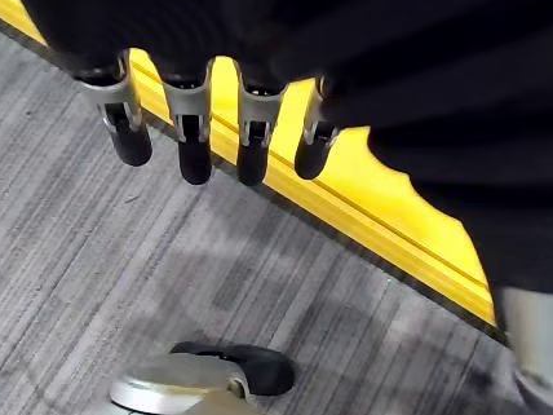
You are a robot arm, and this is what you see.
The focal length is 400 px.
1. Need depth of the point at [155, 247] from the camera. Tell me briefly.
In camera coordinates, the point at [155, 247] has a depth of 57 cm.
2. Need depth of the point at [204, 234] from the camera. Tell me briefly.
In camera coordinates, the point at [204, 234] has a depth of 58 cm.
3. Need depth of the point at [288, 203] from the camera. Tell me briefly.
In camera coordinates, the point at [288, 203] has a depth of 61 cm.
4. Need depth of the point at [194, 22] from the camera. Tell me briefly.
In camera coordinates, the point at [194, 22] has a depth of 7 cm.
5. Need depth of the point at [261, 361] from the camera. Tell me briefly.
In camera coordinates, the point at [261, 361] has a depth of 55 cm.
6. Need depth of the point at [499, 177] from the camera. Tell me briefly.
In camera coordinates, the point at [499, 177] has a depth of 7 cm.
